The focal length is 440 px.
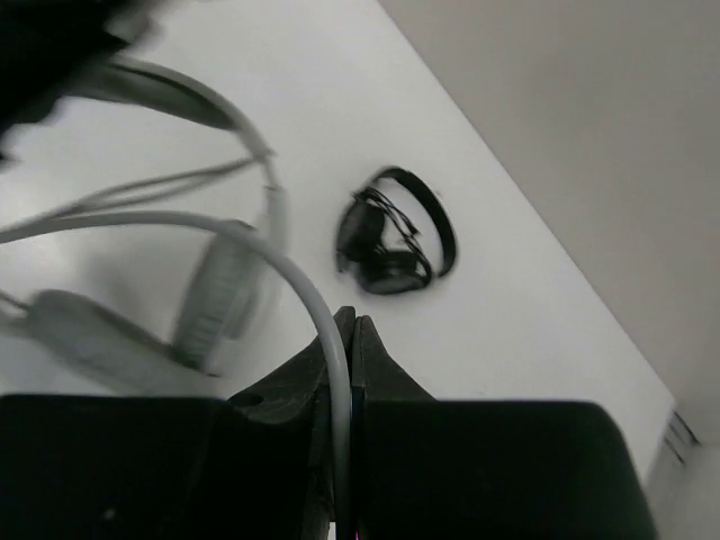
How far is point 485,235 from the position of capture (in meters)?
0.638

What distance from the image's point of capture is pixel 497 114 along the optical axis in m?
0.649

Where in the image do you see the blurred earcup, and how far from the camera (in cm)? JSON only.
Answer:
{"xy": [219, 298], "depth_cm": 27.2}

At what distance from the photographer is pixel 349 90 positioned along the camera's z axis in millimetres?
596

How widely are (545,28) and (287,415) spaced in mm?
610

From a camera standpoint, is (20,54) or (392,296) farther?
(392,296)

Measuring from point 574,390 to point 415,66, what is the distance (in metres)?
0.535

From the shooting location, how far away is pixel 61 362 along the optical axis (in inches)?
8.82

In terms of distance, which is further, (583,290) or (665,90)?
(583,290)

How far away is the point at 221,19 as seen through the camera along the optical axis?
0.534 meters

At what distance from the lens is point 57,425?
0.033 meters

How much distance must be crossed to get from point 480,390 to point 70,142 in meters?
0.530

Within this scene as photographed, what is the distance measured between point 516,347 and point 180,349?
46.7 centimetres

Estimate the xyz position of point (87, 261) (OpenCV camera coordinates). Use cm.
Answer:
(-25.8, -0.5, 39.9)

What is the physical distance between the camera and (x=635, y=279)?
0.655 m

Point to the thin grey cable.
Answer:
[295, 270]

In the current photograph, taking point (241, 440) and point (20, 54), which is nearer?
point (241, 440)

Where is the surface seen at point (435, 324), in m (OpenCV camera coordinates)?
(0.083, 0.072, 0.556)

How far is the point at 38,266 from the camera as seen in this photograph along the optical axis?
38.2 cm
